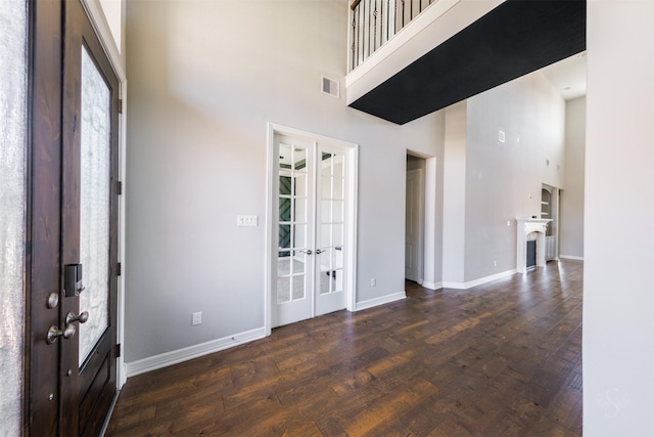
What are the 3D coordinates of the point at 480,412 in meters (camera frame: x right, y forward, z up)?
(1.06, 1.62, -1.34)

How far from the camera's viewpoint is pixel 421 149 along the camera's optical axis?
4.10 metres

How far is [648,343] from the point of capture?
38.2 inches

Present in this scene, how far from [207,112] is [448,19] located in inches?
90.0

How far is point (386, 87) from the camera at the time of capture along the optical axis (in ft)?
8.90

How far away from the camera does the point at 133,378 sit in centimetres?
192

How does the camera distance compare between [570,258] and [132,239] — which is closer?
[132,239]

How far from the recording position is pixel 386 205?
361 cm

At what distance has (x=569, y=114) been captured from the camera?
8.16 metres

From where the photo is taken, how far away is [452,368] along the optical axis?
82.4 inches

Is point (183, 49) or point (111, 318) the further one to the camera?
point (183, 49)

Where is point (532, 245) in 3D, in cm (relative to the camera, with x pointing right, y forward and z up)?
(549, 626, -71)

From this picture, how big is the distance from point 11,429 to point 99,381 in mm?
851

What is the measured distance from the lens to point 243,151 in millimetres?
2408

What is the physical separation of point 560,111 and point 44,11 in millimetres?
11649

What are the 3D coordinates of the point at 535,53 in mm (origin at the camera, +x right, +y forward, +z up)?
(1833, 2061, 1443)

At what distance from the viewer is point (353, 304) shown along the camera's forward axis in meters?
3.27

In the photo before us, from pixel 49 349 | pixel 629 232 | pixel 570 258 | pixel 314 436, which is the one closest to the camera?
pixel 49 349

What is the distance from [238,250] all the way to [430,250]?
11.6ft

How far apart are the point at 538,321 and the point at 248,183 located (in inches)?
157

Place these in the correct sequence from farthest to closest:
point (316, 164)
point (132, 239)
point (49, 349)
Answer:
point (316, 164)
point (132, 239)
point (49, 349)

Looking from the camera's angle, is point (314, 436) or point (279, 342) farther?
point (279, 342)

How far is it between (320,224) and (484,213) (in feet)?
12.3
